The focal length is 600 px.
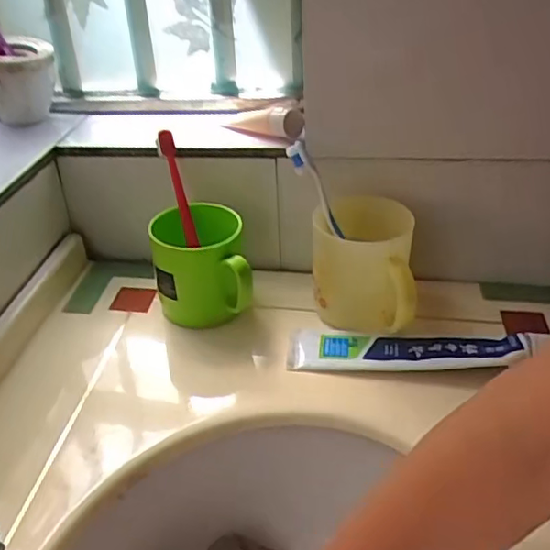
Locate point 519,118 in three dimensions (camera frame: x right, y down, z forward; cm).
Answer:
(28.9, -18.5, 71.5)

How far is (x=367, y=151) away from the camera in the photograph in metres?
0.741

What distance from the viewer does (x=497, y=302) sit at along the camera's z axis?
0.588 meters

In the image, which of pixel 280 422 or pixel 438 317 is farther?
pixel 438 317

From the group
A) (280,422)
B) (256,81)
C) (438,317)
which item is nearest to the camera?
(280,422)

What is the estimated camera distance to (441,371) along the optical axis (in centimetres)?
49.7

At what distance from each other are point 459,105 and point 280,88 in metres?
0.200

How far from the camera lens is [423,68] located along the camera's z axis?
576 millimetres

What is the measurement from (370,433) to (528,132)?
0.474 meters

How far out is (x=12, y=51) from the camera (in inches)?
24.51

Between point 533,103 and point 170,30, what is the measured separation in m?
0.420

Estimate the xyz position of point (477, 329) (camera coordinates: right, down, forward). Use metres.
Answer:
(0.187, 0.050, 0.564)

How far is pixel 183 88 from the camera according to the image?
0.666 m

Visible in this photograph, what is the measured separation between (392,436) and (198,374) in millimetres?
167

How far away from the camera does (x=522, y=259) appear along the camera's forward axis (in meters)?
0.634

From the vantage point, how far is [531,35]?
22.36 inches

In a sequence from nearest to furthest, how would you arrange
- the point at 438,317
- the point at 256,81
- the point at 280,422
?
1. the point at 280,422
2. the point at 438,317
3. the point at 256,81

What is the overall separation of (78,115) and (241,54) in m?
0.205

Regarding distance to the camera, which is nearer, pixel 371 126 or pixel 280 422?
pixel 280 422

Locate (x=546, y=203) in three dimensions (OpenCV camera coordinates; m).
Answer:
(0.260, -0.069, 0.582)

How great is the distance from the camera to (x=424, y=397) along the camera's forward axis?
48.4cm

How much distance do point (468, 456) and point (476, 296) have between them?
0.316m
